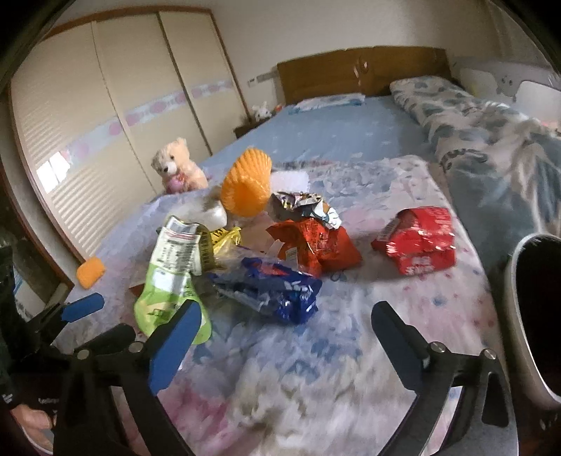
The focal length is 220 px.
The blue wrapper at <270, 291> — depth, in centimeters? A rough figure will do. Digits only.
16
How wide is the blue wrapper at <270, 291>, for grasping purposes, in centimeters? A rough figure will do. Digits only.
4
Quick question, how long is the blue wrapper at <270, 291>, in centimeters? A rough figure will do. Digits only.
8
